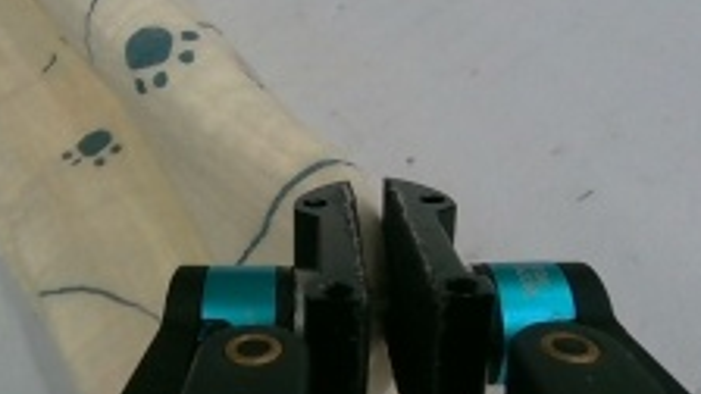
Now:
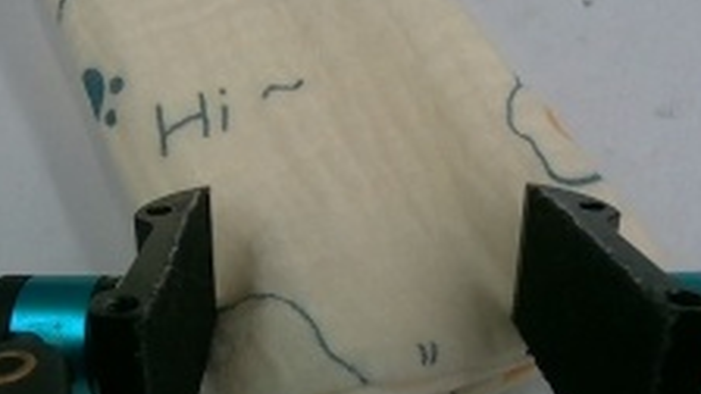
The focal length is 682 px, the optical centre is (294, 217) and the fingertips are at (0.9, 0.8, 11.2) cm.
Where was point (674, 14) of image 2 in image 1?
[480, 163]
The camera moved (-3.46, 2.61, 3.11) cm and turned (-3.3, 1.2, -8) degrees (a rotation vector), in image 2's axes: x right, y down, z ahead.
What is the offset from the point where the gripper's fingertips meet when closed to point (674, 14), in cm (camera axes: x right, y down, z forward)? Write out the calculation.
Match in image 1: (480, 163)
Lens distortion: small
With the camera's turn undone = (480, 163) rotated by (3.3, -1.2, 8) degrees = (474, 149)
Disparity in x = 474 − 674 = -200 px
Pixels from centre = 474 − 294 = 180 px
Depth = (focal length × move right − pixels from centre × move ahead) ÷ disparity = (682 × (-3.46) − 180 × 3.11) ÷ (-200) = (-2359.72 − 559.8) ÷ (-200) = -2919.52 ÷ (-200) = 14.6 cm
Right of the camera = (x − centre x) × depth ÷ focal length = (674 − 294) × 14.6 ÷ 682 = 8.1 cm
Down from the camera = (y − centre y) × depth ÷ focal length = (14 − 217) × 14.6 ÷ 682 = -4.3 cm
From the fingertips = (right, down, depth) − fingertips = (8.1, -4.3, 14.6) − (0.9, 0.8, 11.2) = (7.2, -5.1, 3.4) cm
Would the fingertips close on that exact spot? no
